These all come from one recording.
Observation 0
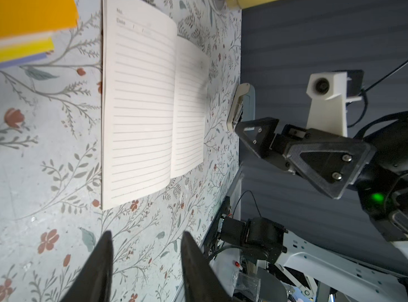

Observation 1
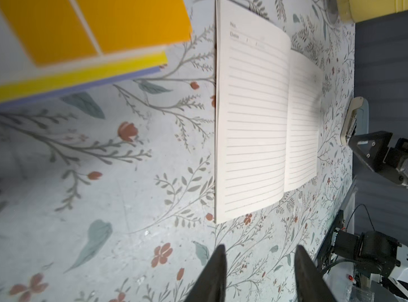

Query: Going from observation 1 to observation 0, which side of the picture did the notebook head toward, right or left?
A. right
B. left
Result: B. left
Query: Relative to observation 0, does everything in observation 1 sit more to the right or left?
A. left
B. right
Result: B. right
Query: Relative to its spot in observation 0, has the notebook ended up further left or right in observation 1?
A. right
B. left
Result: A. right
